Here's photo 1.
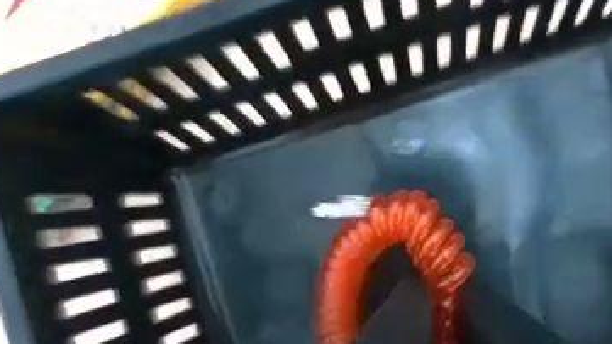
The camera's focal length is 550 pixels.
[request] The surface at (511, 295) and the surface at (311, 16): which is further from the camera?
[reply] surface at (511, 295)
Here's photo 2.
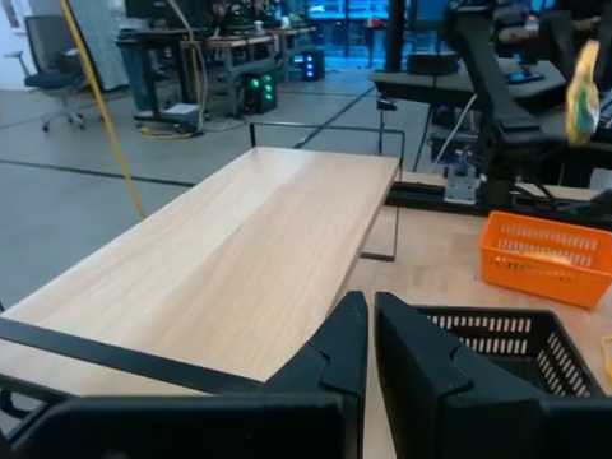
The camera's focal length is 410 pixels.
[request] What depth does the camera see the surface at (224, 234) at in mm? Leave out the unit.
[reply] 342
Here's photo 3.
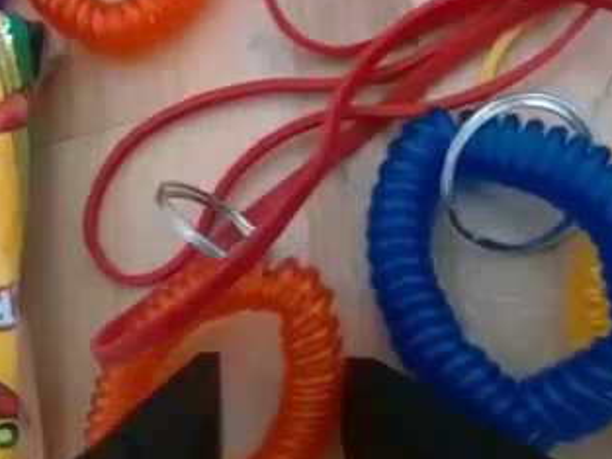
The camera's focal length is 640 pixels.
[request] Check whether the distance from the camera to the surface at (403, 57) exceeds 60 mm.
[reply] Yes
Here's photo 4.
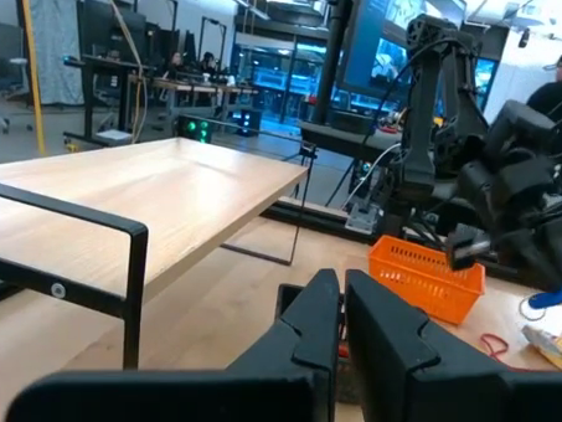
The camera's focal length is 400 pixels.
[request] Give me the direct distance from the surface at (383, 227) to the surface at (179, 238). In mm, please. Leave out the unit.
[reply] 533
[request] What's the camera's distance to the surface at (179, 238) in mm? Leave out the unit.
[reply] 251
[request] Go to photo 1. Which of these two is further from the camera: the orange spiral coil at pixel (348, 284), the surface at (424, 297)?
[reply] orange spiral coil at pixel (348, 284)
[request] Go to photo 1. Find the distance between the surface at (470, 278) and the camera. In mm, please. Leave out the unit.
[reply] 99
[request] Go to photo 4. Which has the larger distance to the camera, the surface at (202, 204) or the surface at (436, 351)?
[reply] surface at (202, 204)
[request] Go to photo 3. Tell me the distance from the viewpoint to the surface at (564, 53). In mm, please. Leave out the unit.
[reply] 112
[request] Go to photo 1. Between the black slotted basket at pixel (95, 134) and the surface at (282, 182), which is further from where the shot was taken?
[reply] surface at (282, 182)
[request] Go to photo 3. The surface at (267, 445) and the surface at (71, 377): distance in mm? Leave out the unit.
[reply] 45
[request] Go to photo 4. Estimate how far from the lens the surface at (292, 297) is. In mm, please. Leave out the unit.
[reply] 409
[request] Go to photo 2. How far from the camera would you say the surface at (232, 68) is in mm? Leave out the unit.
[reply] 3934
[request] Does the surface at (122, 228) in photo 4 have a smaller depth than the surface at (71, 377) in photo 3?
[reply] No
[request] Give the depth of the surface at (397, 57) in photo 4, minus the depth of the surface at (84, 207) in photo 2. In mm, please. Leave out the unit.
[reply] -1377
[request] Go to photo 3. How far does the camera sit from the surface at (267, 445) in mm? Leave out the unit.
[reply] 101
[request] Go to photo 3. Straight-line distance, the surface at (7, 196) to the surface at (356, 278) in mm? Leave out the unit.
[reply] 65
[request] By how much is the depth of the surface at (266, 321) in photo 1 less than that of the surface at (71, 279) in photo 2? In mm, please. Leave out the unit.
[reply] 148
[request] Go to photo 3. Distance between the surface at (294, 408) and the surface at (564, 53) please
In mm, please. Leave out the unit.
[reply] 73
